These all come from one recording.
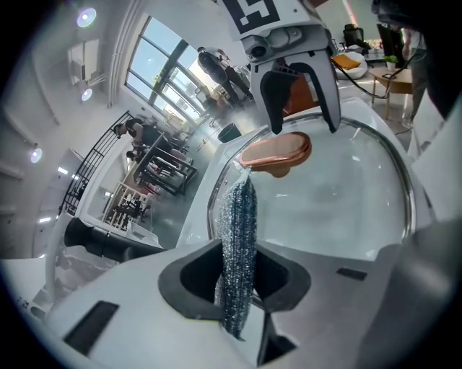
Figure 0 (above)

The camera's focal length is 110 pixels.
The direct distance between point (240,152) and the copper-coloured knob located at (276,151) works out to 17cm.
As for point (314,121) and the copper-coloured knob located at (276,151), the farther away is point (314,121).
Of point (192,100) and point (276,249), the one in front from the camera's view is point (276,249).
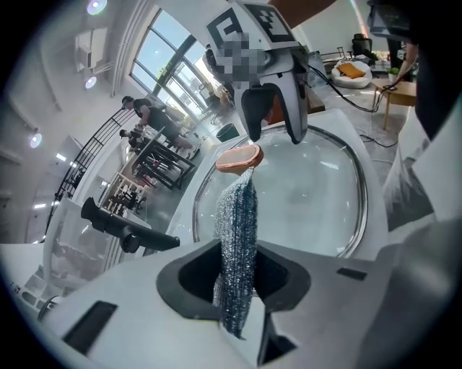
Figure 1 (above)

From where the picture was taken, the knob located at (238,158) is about 12cm away.
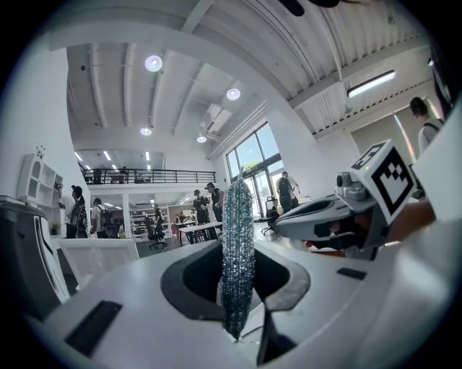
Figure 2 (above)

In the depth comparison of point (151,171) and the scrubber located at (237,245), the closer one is the scrubber located at (237,245).
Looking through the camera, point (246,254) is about 7cm away.
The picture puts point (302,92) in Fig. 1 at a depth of 9cm.
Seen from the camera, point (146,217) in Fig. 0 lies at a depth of 275cm.
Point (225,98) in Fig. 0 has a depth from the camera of 276cm.
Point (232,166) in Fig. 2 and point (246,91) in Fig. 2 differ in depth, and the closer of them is point (246,91) in Fig. 2.
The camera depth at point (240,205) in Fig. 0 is 7cm.
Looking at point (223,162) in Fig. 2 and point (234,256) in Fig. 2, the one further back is point (223,162) in Fig. 2.
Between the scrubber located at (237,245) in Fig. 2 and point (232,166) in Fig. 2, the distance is 599cm.
